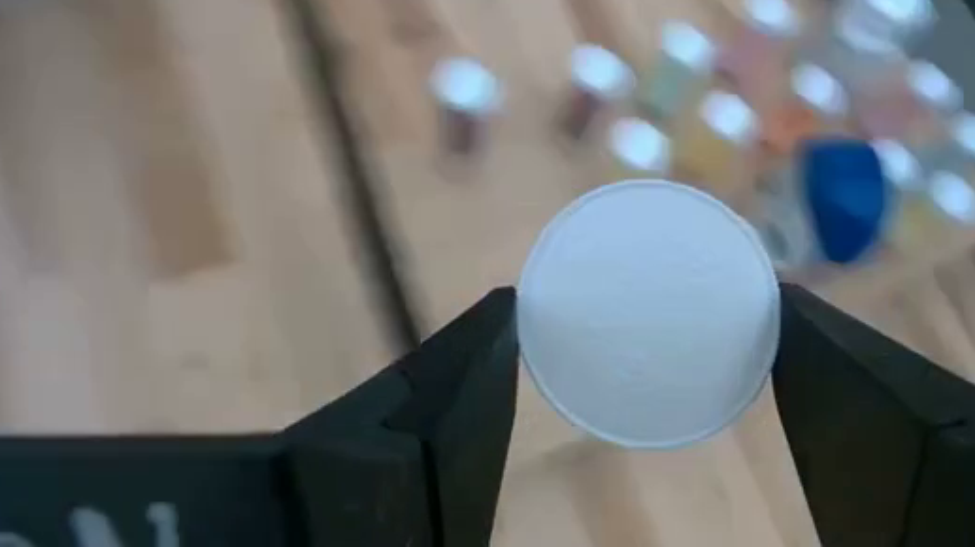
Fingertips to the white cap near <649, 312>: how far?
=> 1.0 cm.
